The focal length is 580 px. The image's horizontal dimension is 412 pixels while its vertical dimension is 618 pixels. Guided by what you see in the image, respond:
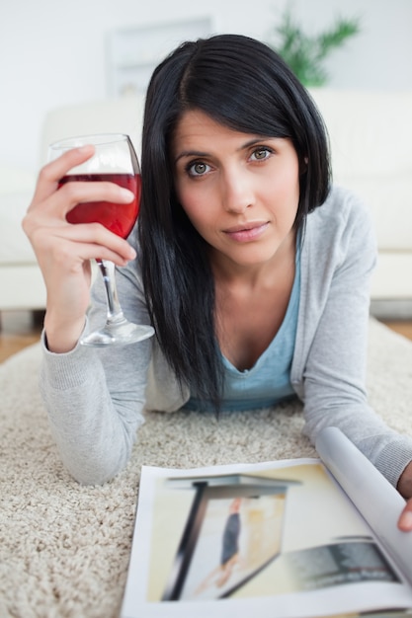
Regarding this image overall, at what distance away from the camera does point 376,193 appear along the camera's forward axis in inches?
93.1

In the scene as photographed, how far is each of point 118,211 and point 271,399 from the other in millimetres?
798

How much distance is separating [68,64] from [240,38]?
4.61m

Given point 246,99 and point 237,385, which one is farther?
point 237,385

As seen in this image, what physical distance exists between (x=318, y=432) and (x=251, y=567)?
46cm

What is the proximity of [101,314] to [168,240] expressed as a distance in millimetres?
184

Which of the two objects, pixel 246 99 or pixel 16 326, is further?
pixel 16 326

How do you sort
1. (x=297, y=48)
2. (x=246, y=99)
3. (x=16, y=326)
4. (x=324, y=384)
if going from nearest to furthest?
1. (x=246, y=99)
2. (x=324, y=384)
3. (x=16, y=326)
4. (x=297, y=48)

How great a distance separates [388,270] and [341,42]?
110 inches

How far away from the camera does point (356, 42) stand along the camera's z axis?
4641mm

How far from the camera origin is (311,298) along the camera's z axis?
3.82 feet

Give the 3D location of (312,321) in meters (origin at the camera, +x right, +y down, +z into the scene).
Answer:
(0.21, 0.02, 1.17)

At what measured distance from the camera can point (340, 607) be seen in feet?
1.83

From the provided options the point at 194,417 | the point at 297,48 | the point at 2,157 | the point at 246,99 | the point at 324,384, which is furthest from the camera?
the point at 2,157

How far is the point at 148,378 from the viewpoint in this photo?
1271mm

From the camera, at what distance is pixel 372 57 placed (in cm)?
468

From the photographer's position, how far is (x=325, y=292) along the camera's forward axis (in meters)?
1.16

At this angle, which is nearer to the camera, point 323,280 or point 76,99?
point 323,280

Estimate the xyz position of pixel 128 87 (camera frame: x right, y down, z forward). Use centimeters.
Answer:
(-66, -191, 498)

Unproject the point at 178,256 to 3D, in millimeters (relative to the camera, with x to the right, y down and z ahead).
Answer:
(-53, -100, 1103)

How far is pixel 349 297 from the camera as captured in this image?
3.82 ft

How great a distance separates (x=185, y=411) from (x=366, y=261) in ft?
1.87

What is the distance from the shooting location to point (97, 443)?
935 mm
